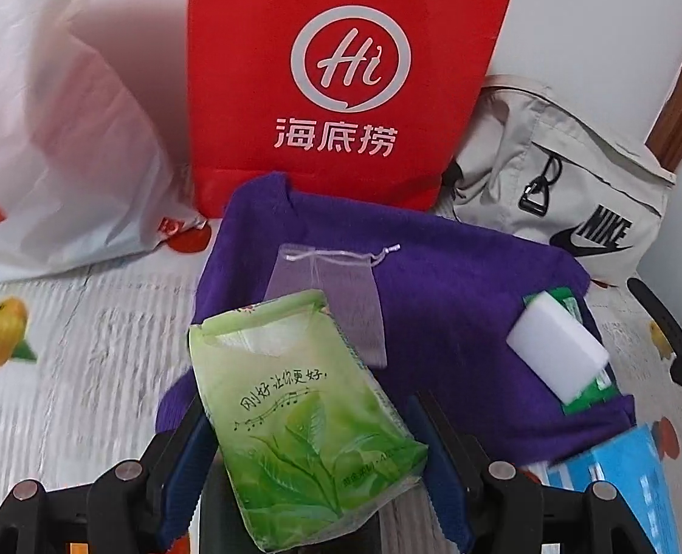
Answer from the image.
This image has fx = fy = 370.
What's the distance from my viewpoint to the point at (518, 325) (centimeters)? Roughly 28.3 centimeters
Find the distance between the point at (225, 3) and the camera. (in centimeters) Roughly 18.4 centimeters
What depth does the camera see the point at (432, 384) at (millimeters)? Roughly 254 millimeters
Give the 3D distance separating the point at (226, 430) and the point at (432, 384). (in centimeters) Roughly 19.5 centimeters
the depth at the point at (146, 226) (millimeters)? Roughly 265 millimeters
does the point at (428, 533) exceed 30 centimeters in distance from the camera Nope
